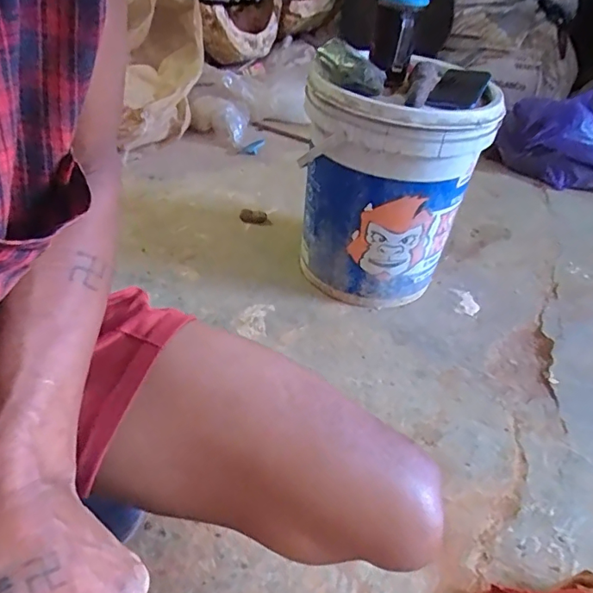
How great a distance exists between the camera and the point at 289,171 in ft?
4.839

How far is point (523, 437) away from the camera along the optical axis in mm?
737

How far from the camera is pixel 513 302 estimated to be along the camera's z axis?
3.232 ft

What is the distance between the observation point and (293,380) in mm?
414

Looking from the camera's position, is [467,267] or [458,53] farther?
[458,53]

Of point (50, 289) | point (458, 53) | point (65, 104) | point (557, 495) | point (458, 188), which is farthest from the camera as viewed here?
point (458, 53)

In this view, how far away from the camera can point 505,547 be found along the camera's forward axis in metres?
0.613

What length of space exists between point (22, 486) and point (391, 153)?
627 millimetres

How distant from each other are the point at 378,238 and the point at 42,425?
0.636m

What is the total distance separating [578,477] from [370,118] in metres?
0.571

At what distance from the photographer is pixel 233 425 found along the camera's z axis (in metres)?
0.391

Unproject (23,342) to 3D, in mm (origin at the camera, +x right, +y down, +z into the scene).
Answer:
(-171, 29, 317)

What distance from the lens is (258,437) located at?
388mm

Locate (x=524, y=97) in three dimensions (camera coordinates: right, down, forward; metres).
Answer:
(0.743, -0.647, 1.645)

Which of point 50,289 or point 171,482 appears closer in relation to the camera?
point 50,289

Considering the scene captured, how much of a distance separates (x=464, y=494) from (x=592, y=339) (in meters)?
0.449

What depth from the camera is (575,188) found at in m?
1.306

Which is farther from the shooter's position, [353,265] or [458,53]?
[458,53]

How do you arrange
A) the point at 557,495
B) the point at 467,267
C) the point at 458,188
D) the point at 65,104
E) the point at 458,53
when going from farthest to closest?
the point at 458,53 > the point at 467,267 > the point at 458,188 > the point at 557,495 > the point at 65,104

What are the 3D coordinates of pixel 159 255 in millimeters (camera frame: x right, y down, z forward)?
(-272, -81, 1004)

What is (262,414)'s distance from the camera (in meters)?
0.395

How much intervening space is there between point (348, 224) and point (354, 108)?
0.193 metres

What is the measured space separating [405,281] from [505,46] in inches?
41.41
